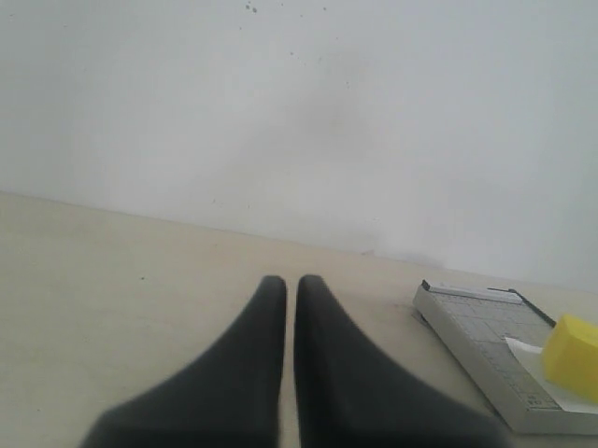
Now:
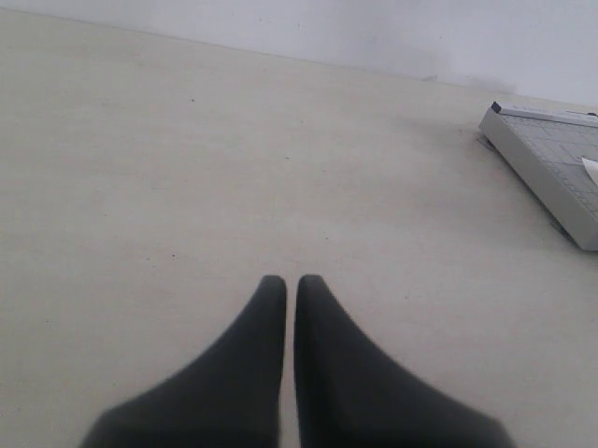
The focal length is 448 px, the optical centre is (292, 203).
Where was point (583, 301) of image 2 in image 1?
out of view
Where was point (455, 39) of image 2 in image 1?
[387, 221]
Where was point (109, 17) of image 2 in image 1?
[76, 194]
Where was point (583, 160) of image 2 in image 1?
[506, 338]
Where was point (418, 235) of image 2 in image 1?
hidden
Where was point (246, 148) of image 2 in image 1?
[192, 325]
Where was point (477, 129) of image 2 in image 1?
[411, 304]
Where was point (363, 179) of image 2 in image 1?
hidden
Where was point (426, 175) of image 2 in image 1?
hidden
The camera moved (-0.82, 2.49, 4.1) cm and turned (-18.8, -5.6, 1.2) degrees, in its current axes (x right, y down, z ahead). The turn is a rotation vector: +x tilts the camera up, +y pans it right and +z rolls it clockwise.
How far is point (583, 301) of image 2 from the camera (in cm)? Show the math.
Same point in image 1: out of view, so can't triangulate
Depth ~ 39.1 cm
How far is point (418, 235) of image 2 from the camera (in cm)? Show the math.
Same point in image 1: hidden, so can't triangulate
Depth ~ 41.0 cm
